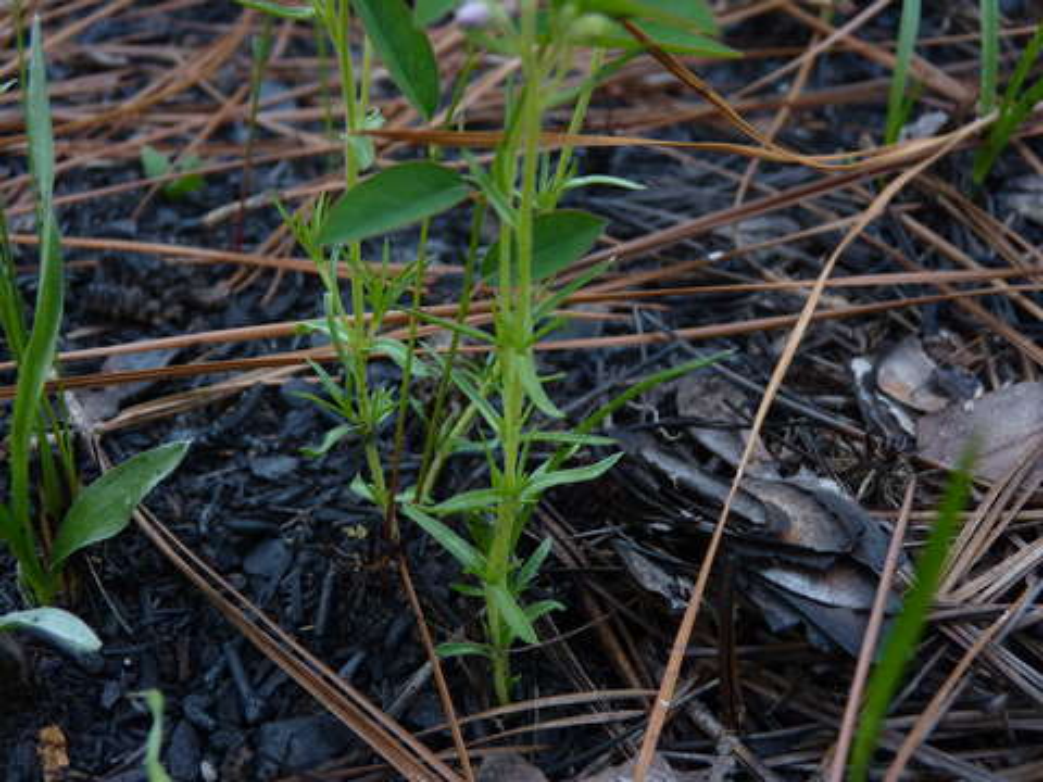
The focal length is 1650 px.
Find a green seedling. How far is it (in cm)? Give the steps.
Pixel: (168, 168)
Opposite edges: (142, 155), (200, 187)
Size in pixels = sqrt((200 - 142)^2 + (187 - 155)^2) = 66 px
Actual size ≈ 2.3 cm
Depth = focal length * actual size / size in pixels = 1650 * 2.3 / 66 = 57.5 cm
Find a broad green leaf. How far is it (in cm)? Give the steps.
Pixel: (661, 40)
Opposite edges: (587, 38), (742, 55)
Size in pixels = sqrt((742 - 587)^2 + (55 - 38)^2) = 156 px
Actual size ≈ 3.3 cm
Depth = focal length * actual size / size in pixels = 1650 * 3.3 / 156 = 34.9 cm
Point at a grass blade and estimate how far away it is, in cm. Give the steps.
Pixel: (40, 322)
Opposite edges: (27, 583), (35, 22)
Size in pixels = sqrt((35 - 27)^2 + (583 - 22)^2) = 561 px
Actual size ≈ 13.1 cm
Depth = focal length * actual size / size in pixels = 1650 * 13.1 / 561 = 38.5 cm
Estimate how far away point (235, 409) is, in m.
0.48
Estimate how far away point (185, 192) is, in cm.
57.3
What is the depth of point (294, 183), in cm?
58.2
